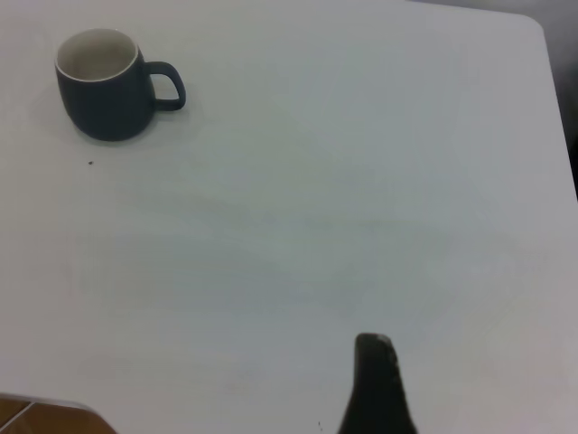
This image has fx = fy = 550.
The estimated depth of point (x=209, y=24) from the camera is 71.2 centimeters.
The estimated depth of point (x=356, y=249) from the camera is 54.7 centimeters.
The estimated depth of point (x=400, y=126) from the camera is 63.3 centimeters.
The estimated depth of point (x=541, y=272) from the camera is 54.0 centimeters.
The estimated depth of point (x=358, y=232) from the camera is 55.7 centimeters.
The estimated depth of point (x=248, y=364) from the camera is 48.3 centimeters.
